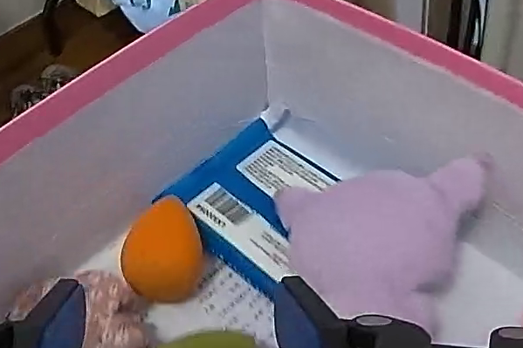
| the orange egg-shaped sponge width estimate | 42 millimeters. |
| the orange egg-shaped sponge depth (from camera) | 296 millimeters. |
